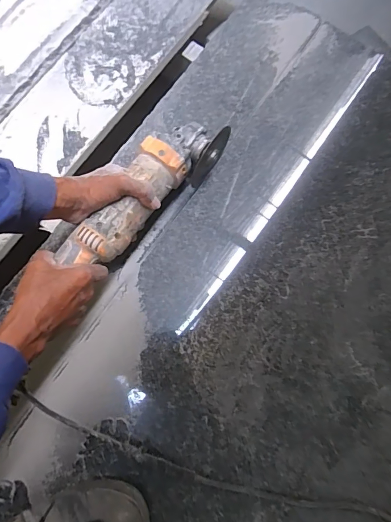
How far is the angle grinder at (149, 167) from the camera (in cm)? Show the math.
Endpoints: (55, 260), (230, 127)
Real size ≈ 30.8 cm
Apparent size = √((230 − 55)² + (260 − 127)²) = 220 px
Focal length ≈ 380 px
Depth = focal length × real size ÷ apparent size = 380 × 30.8 ÷ 220 = 53.2 cm
